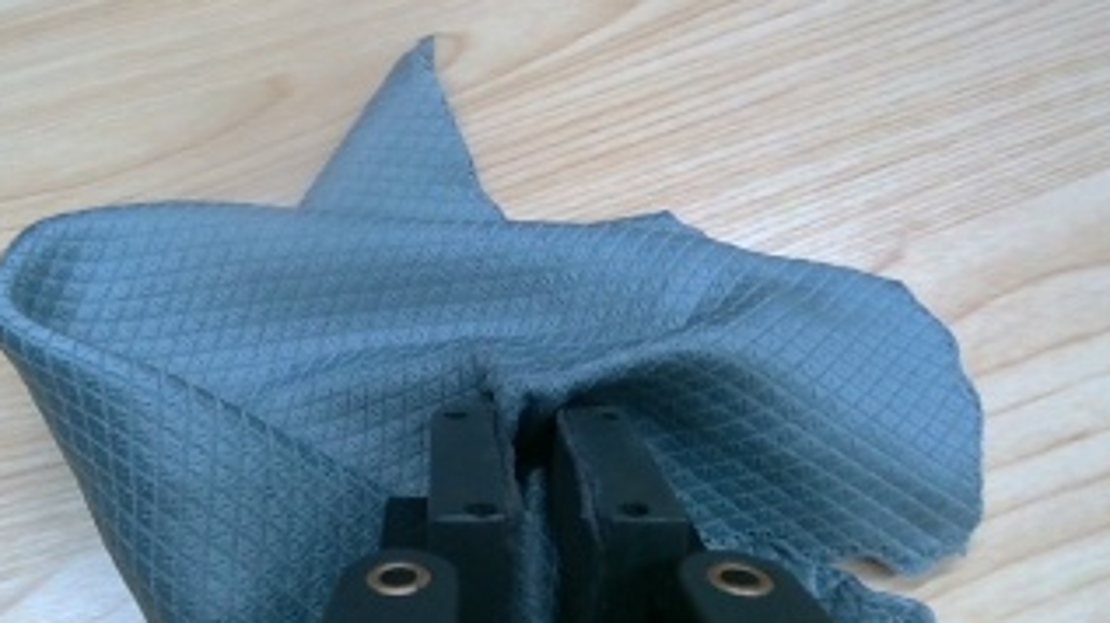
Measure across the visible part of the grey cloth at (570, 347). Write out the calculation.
True span ~ 12.6 cm
Edge pixels: (32, 391), (929, 318)
Span in the image = sqrt((929 - 32)**2 + (391 - 318)**2) = 900 px
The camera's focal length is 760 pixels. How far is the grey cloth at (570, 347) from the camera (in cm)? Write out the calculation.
Depth = focal length * true span / span in the image = 760 * 12.6 / 900 = 10.6 cm
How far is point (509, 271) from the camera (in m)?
0.119
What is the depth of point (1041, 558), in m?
0.113
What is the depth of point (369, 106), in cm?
15.7
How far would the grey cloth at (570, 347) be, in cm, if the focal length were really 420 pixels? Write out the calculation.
Depth = focal length * true span / span in the image = 420 * 12.6 / 900 = 5.9 cm
